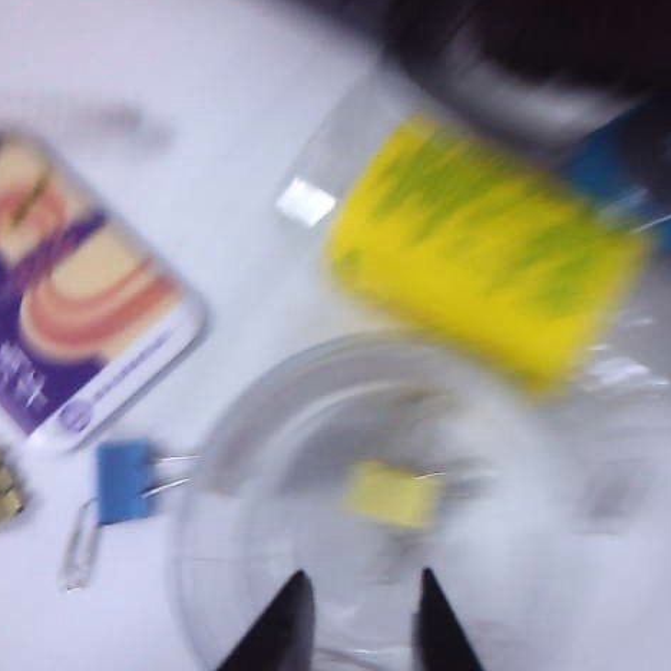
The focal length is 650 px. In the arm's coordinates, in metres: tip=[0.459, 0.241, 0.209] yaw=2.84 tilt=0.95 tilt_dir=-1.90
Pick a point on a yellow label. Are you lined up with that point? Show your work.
Yellow label: at (456, 234)
Spot straight below the gripper: (388, 592)
Gap right in the image ≈ 0.015 m
Gap up in the image ≈ 0.093 m
Image right, in the arm's axes = (cos(yaw), sin(yaw)) = (cos(2.84), sin(2.84)) = (-0.955, 0.297)
Image up, in the arm's axes = (-sin(yaw), cos(yaw)) = (-0.297, -0.955)
Move = gap right · image right + gap up · image up = 0.015 · (-0.955, 0.297) + 0.093 · (-0.297, -0.955) = (-0.042, -0.084) m
Goal = tip + move = (0.459, 0.241) + (-0.042, -0.084) = (0.417, 0.157) m
Length of the move = √((-0.042)² + (-0.084)²) = 0.094 m
Lined up (within 0.02 m)? 0.094 ≥ 0.02, so no
